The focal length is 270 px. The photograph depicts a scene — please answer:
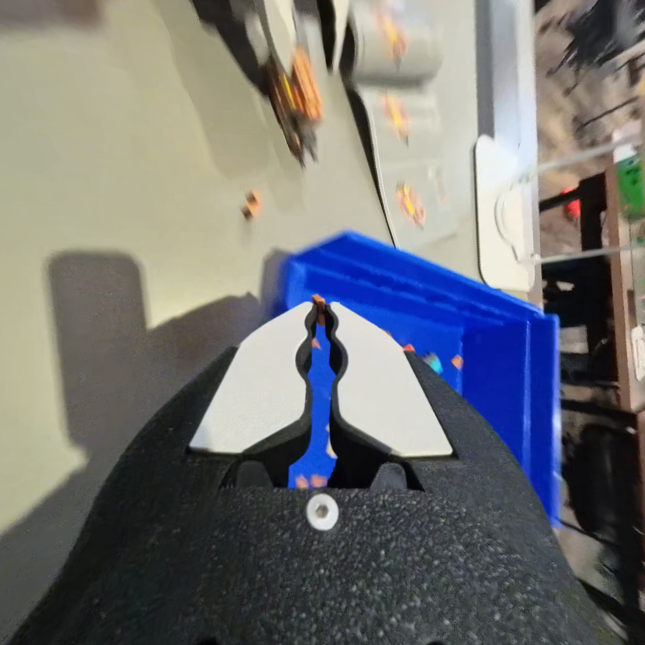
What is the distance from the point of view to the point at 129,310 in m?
0.188

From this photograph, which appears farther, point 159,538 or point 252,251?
point 252,251

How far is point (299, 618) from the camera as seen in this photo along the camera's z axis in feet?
0.127

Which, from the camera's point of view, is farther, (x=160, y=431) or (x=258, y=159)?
(x=258, y=159)

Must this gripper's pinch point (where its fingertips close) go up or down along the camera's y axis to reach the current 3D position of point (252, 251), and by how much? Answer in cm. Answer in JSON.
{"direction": "up", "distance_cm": 5.3}

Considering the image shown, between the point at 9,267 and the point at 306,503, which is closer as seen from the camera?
the point at 306,503

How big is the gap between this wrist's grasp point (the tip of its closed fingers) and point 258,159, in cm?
17.4

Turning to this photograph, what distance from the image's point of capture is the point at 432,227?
1.149ft

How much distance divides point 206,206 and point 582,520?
91.89 inches

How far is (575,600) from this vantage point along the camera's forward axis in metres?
0.044

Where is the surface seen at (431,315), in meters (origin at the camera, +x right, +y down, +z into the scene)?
(0.128, -0.008, 0.317)

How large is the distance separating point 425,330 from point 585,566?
3.886 metres

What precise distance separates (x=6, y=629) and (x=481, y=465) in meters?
0.270

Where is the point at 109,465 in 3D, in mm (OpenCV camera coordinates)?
(-140, 94, 178)

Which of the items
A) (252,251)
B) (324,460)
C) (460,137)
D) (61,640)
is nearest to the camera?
(61,640)

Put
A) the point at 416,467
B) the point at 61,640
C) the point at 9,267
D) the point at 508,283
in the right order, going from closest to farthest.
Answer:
the point at 61,640 → the point at 416,467 → the point at 9,267 → the point at 508,283

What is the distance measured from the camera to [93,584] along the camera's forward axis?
41 millimetres

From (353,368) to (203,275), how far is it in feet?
0.559

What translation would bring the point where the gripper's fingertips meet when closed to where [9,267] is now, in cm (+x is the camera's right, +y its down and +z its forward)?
(-18.4, -2.4, 1.5)

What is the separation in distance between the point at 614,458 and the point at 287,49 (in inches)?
76.97

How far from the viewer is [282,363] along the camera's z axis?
8.9 cm

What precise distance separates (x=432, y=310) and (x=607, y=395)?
2.999m

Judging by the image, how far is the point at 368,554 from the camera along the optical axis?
4.5cm

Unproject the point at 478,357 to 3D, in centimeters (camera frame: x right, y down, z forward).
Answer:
(20.2, 4.5, 35.0)

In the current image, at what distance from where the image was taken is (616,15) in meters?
2.147

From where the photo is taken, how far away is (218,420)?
0.070 m

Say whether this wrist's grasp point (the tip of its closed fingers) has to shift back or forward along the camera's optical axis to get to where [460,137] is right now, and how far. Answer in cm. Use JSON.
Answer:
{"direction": "forward", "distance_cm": 24.5}
